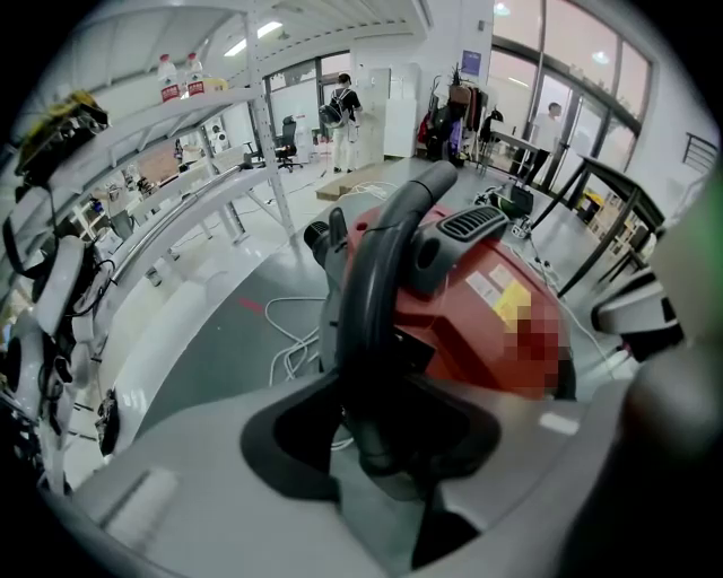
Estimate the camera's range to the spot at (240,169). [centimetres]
Around 65.9cm.

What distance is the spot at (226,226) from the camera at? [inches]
Roughly 41.2in.

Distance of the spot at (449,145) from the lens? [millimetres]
It's about 2151mm away.

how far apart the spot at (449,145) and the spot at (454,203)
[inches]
That's roughly 77.7in.

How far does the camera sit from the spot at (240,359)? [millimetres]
473mm from the camera.

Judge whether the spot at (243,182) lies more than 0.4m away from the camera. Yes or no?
yes

